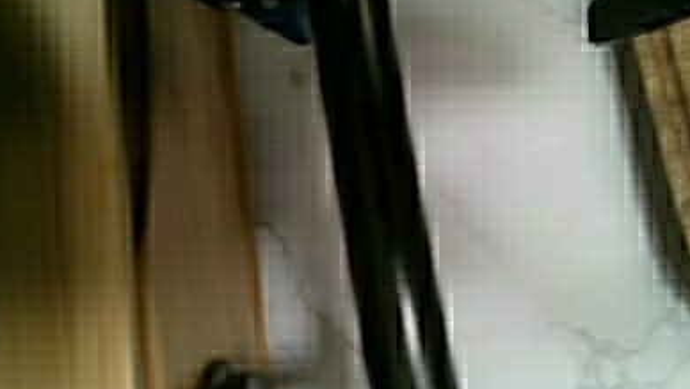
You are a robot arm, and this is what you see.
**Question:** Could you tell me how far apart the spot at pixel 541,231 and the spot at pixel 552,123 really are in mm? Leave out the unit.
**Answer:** 44

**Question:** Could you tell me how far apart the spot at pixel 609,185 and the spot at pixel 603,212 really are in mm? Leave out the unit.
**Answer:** 11

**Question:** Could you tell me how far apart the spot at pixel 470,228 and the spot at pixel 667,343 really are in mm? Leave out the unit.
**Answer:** 86

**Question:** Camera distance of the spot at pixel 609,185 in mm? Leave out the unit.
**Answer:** 218

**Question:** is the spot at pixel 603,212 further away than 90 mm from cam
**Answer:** Yes

